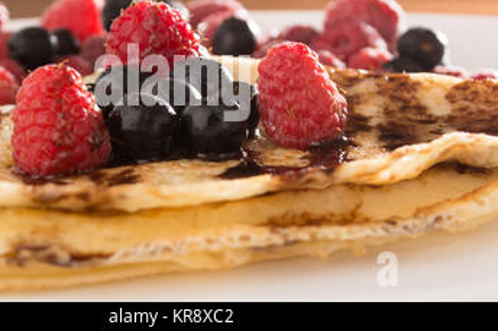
1. At what distance from the camera does the point at (131, 46) appear? (Unit: centimeters) Number only.
31.8
2. From this vantage point, how far off is the dark blueberry at pixel (142, 127)? (Unit: centimeters) Number only.
29.2
3. What depth would a depth sensor at the camera report for the raspberry at pixel (58, 125)? (Unit: centimeters) Number only.
28.6
